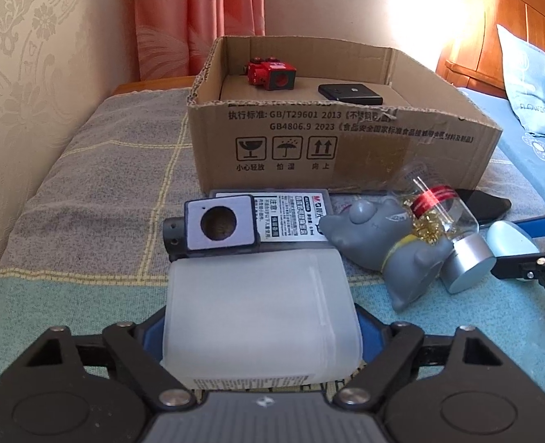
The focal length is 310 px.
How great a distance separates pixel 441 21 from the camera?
0.817 metres

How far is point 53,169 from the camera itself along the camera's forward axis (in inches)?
9.72

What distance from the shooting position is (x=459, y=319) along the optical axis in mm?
165

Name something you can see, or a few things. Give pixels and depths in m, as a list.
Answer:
- red toy block (272, 74): 0.329 m
- black-and-white block (219, 227): 0.146 m
- open cardboard box (309, 139): 0.198 m
- white translucent plastic box (260, 304): 0.118 m
- labelled pack (296, 216): 0.205 m

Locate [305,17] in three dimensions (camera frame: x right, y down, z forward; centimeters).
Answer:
(11.8, -70.2, 88.1)

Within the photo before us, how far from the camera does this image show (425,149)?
8.19 inches

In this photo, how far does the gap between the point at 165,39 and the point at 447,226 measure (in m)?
0.501

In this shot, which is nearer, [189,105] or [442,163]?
[189,105]

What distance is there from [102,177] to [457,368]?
26.6 centimetres

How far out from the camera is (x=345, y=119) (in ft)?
0.617

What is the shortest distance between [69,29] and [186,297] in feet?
1.214

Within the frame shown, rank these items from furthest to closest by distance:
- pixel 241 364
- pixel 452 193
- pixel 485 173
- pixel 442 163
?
pixel 485 173
pixel 442 163
pixel 452 193
pixel 241 364

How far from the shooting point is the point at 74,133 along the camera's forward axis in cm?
31.4

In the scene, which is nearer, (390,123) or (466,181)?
(390,123)

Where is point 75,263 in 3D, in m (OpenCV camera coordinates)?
(-0.136, 0.027, 0.178)

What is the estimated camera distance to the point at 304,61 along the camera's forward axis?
380mm

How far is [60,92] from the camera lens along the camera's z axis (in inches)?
10.72

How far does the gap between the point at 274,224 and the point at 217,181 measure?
0.054m
